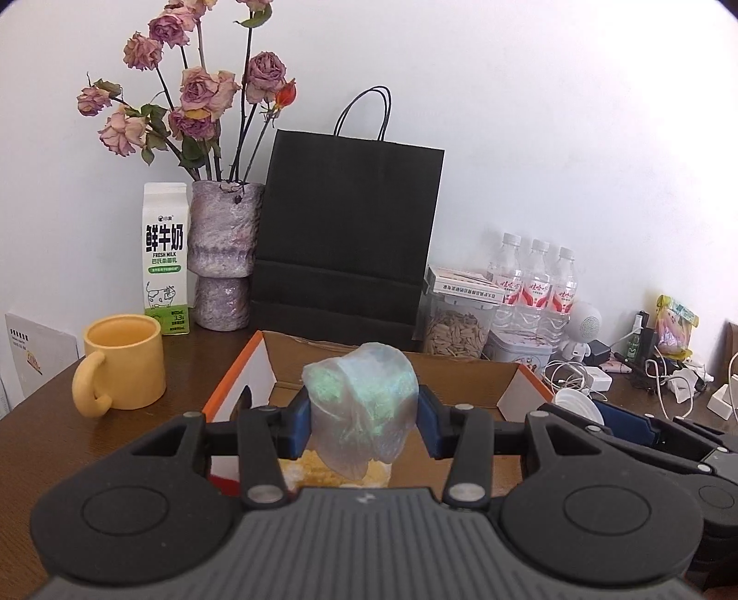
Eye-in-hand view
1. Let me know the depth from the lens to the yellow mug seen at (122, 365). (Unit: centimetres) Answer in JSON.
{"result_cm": 27.9}
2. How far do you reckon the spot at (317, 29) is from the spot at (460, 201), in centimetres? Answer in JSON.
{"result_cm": 42.8}
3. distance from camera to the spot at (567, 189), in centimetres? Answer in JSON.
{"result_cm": 56.6}
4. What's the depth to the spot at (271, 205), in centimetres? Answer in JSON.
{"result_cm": 47.9}
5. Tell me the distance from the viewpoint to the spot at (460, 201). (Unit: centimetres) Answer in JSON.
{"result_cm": 57.8}
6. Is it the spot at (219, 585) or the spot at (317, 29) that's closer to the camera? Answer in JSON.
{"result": "spot at (219, 585)"}
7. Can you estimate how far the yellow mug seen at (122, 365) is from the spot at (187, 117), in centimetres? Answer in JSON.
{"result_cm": 30.8}
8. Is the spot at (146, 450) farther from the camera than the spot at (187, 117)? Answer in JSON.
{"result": false}
